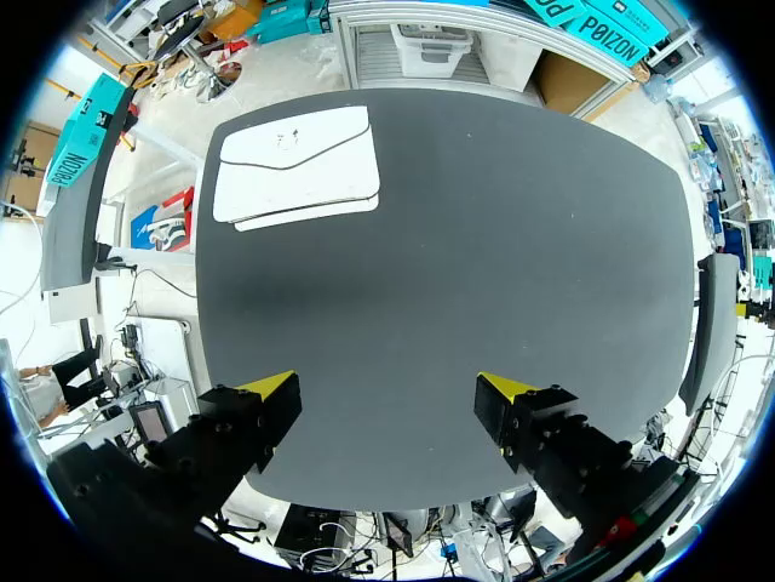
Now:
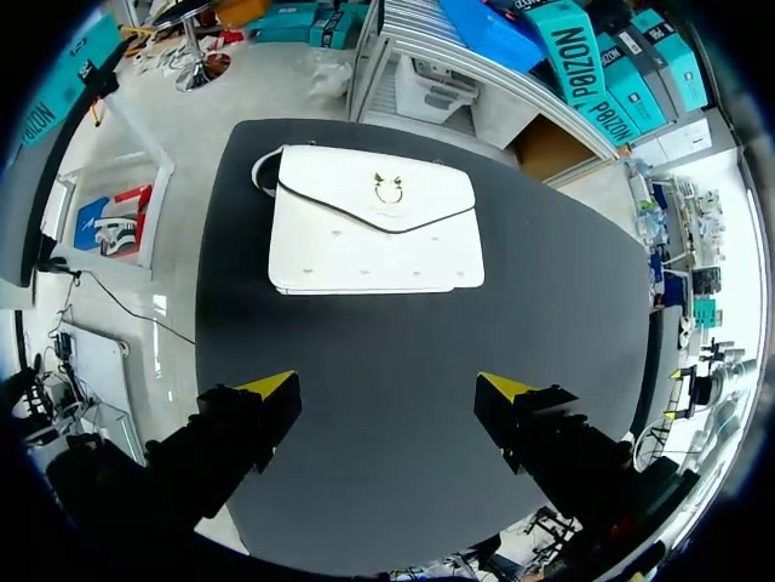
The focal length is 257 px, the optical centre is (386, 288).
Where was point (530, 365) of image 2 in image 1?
[496, 287]
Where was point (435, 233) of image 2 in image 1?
[323, 161]
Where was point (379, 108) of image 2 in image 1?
[384, 75]
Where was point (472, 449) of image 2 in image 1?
[426, 377]
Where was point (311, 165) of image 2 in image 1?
[240, 143]
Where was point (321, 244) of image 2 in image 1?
[243, 190]
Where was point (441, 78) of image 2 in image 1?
[430, 34]
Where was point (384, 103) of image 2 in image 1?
[389, 69]
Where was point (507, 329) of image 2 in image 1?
[454, 244]
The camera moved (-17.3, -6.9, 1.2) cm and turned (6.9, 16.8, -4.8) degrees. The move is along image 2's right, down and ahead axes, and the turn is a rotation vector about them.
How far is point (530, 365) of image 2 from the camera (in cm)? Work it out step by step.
Same point in image 1: (496, 287)
Lens distortion: too large to triangulate
Estimated depth ≈ 33.3 cm
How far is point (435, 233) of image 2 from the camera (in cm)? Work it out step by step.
Same point in image 1: (323, 161)
Lens distortion: too large to triangulate
Estimated depth ≈ 22.6 cm
